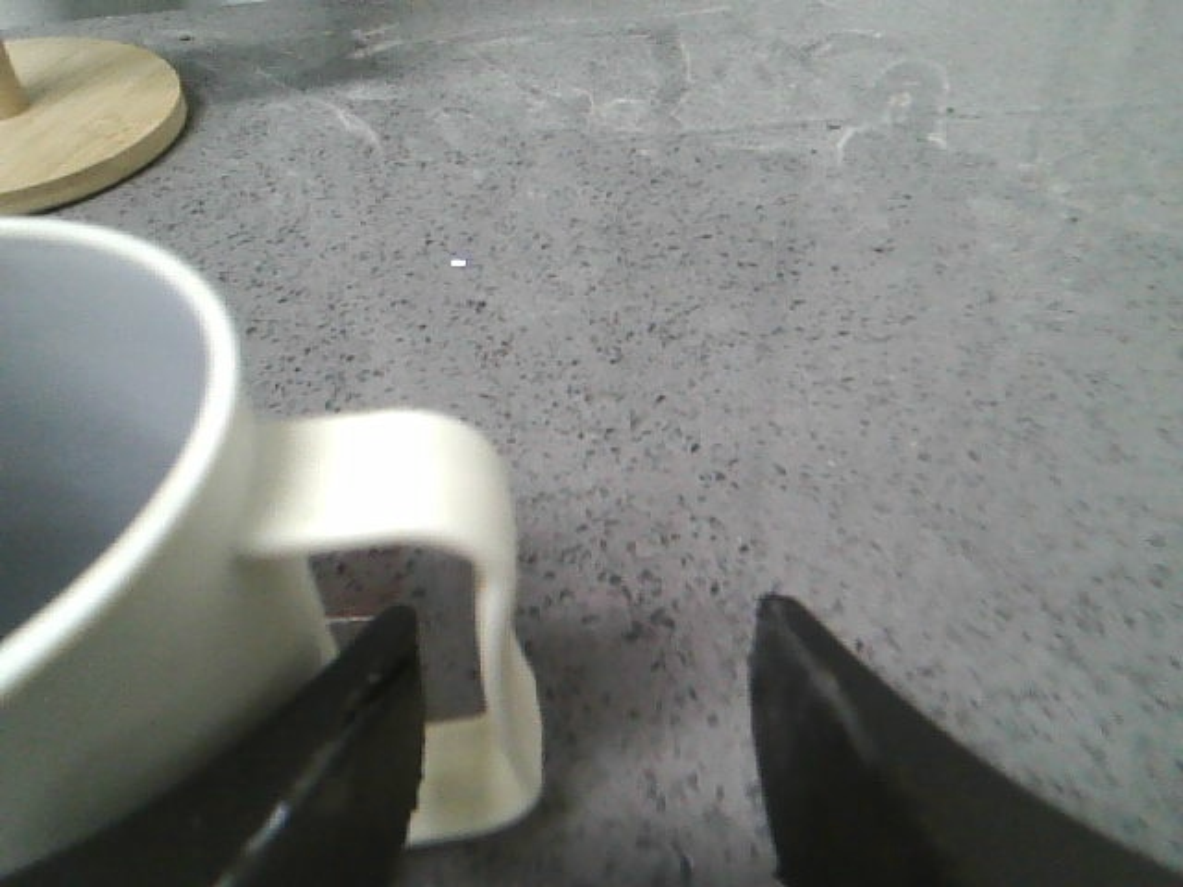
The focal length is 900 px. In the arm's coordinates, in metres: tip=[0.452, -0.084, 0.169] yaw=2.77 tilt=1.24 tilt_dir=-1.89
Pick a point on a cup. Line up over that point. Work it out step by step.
Cup: at (167, 512)
Going straight down, the gripper lands at: (647, 842)
Error right in the picture: about -0.033 m
Error up in the picture: about -0.013 m (measured parallel to the ground, though from here the point appears above the landing spot)
Picture right, in the arm's axes = (cos(yaw), sin(yaw)) = (cos(2.77), sin(2.77)) = (-0.932, 0.363)
Picture up, in the arm's axes = (-sin(yaw), cos(yaw)) = (-0.363, -0.932)
Move = error right * picture right + error up * picture up = -0.033 * (-0.932, 0.363) + (-0.013) * (-0.363, -0.932) = (0.035, 0.000) m
Goal = tip + move = (0.452, -0.084) + (0.035, 0.000) = (0.487, -0.084) m
Distance to move = sqrt(0.035^2 + 0.000^2) = 0.035 m
Lined up before the move (within 0.02 m)? 0.035 >= 0.02, so no
